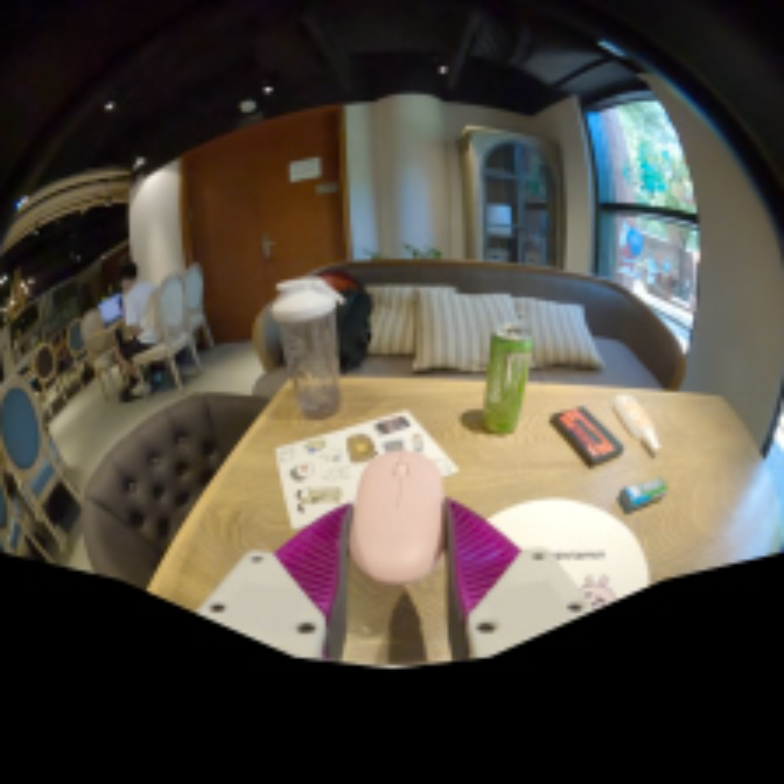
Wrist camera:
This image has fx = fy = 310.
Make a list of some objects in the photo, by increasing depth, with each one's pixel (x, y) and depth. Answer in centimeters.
1. white round placemat: [603, 558], 22.7 cm
2. black red cassette tape: [593, 442], 37.4 cm
3. green beverage can: [509, 362], 37.5 cm
4. sticker sheet: [320, 474], 38.4 cm
5. clear plastic bottle: [306, 309], 39.6 cm
6. striped pillow: [558, 330], 112.3 cm
7. striped pillow: [453, 327], 116.1 cm
8. black backpack: [355, 313], 129.6 cm
9. striped pillow: [393, 323], 129.7 cm
10. glass door cabinet: [512, 183], 203.7 cm

